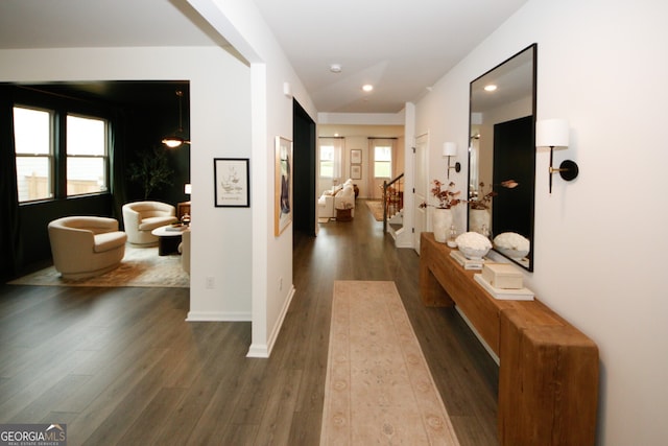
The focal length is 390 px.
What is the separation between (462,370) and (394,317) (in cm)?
110

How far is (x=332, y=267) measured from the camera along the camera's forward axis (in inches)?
232

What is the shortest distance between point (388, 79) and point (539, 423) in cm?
418

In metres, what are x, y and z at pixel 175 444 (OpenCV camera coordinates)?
(-0.84, 1.17, 2.09)

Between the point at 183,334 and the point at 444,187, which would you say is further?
the point at 444,187

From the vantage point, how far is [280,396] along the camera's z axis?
2562mm

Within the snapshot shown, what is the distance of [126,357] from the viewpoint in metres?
3.07

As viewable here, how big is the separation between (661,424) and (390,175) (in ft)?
48.2

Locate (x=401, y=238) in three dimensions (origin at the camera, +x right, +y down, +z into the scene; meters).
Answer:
(1.26, 0.29, 7.37)

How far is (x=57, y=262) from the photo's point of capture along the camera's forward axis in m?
5.04

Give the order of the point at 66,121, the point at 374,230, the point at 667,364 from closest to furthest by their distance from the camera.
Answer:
the point at 667,364, the point at 66,121, the point at 374,230

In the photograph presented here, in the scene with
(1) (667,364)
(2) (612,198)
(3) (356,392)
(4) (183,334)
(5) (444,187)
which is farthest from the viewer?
(5) (444,187)

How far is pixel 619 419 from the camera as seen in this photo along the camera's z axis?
1.74 m

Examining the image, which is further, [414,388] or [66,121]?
[66,121]

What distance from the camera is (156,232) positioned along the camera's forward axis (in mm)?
6285

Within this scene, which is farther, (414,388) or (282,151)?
(282,151)

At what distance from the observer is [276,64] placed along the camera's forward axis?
341 centimetres

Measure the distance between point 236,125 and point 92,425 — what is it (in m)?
2.55

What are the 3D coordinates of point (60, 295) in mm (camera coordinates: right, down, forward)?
(-3167, 832, 4547)

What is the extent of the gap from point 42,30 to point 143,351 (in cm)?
276

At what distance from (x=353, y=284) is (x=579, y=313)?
3.22 meters

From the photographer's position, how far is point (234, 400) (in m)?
2.51

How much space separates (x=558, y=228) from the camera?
2.22 m
